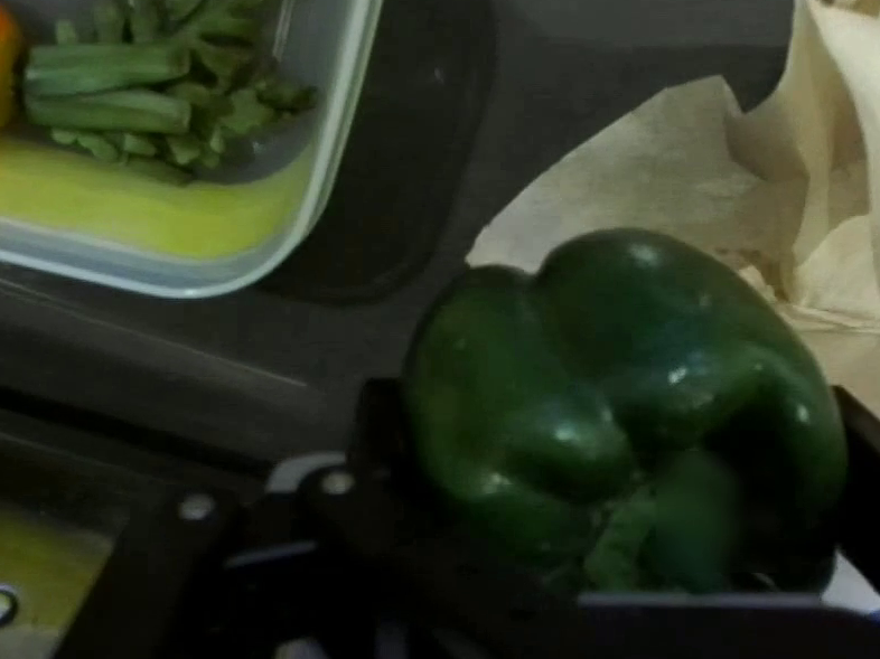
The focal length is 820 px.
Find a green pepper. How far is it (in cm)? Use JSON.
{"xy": [628, 436], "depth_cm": 12.4}
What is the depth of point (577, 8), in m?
0.22
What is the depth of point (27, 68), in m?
0.20
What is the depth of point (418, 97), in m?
0.23
